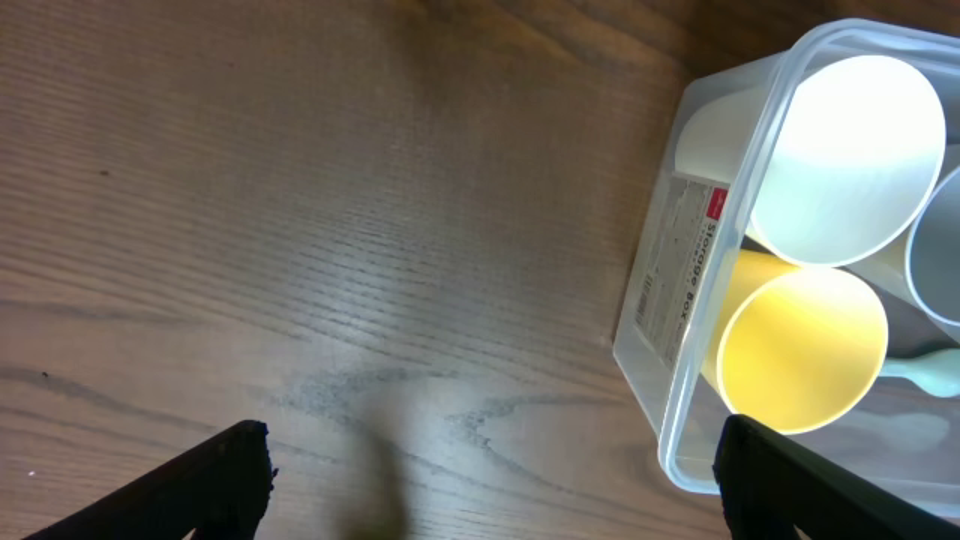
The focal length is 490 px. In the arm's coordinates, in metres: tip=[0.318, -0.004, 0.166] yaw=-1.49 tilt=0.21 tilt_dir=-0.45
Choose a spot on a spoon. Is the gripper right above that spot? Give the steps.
Spoon: pixel (932, 369)
Going straight down, the gripper lands at: (447, 243)
Offset right in the picture ≈ 0.295 m
Offset up in the picture ≈ -0.078 m
Picture right, in the arm's axes = (cos(yaw), sin(yaw)) = (cos(-1.49), sin(-1.49)) = (0.081, -0.997)
Picture up, in the arm's axes = (-sin(yaw), cos(yaw)) = (0.997, 0.081)
Move = offset right × picture right + offset up × picture up = 0.295 × (0.081, -0.997) + (-0.078) × (0.997, 0.081) = (-0.054, -0.300) m
New position = tip + move = (0.318, -0.004) + (-0.054, -0.300) = (0.264, -0.304) m
Distance to move = √((-0.054)² + (-0.300)²) = 0.305 m
Lined up (within 0.02 m)? 0.305 ≥ 0.02, so no
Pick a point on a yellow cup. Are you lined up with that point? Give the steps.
Yellow cup: pixel (798, 344)
Going straight down, the gripper lands at: (447, 243)
Offset right in the picture ≈ 0.166 m
Offset up in the picture ≈ -0.037 m
Picture right, in the arm's axes = (cos(yaw), sin(yaw)) = (cos(-1.49), sin(-1.49)) = (0.081, -0.997)
Picture up, in the arm's axes = (-sin(yaw), cos(yaw)) = (0.997, 0.081)
Move = offset right × picture right + offset up × picture up = 0.166 × (0.081, -0.997) + (-0.037) × (0.997, 0.081) = (-0.023, -0.168) m
New position = tip + move = (0.318, -0.004) + (-0.023, -0.168) = (0.295, -0.172) m
Distance to move = √((-0.023)² + (-0.168)²) = 0.170 m
Lined up (within 0.02 m)? 0.170 ≥ 0.02, so no
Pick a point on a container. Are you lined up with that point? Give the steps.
Container: pixel (891, 441)
Going straight down, the gripper lands at: (447, 243)
Offset right in the picture ≈ 0.306 m
Offset up in the picture ≈ -0.144 m
Picture right, in the arm's axes = (cos(yaw), sin(yaw)) = (cos(-1.49), sin(-1.49)) = (0.081, -0.997)
Picture up, in the arm's axes = (-sin(yaw), cos(yaw)) = (0.997, 0.081)
Move = offset right × picture right + offset up × picture up = 0.306 × (0.081, -0.997) + (-0.144) × (0.997, 0.081) = (-0.119, -0.317) m
New position = tip + move = (0.318, -0.004) + (-0.119, -0.317) = (0.199, -0.321) m
Distance to move = √((-0.119)² + (-0.317)²) = 0.339 m
Lined up (within 0.02 m)? 0.339 ≥ 0.02, so no
